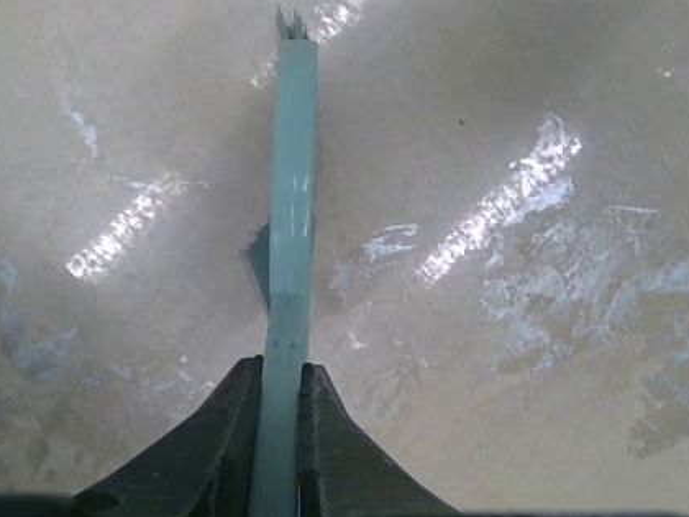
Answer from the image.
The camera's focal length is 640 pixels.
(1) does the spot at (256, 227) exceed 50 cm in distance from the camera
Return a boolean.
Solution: false
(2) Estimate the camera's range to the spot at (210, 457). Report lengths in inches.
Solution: 3.4 in
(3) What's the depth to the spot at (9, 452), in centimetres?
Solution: 28.3 cm
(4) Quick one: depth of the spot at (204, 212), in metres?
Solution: 0.267 m
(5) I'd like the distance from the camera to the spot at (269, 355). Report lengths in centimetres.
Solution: 13.1 cm
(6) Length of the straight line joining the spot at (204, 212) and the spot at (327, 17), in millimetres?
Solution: 93 mm
